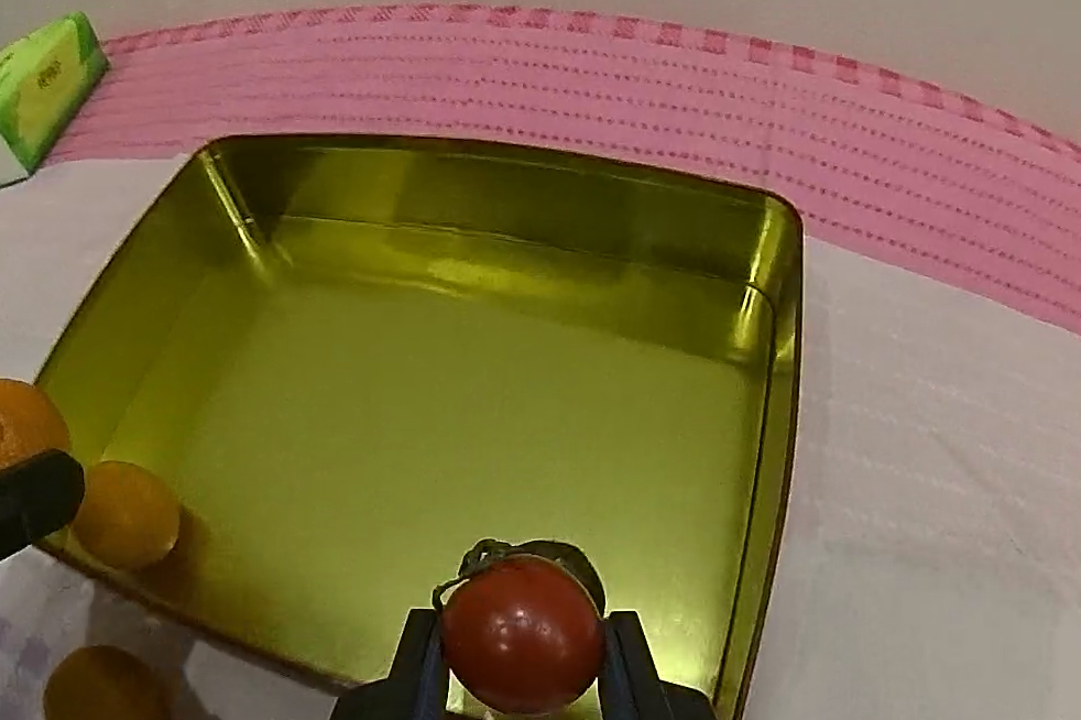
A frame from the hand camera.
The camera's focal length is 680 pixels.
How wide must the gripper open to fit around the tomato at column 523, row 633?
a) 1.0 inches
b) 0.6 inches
a

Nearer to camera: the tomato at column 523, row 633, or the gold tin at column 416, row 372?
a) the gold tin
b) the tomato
b

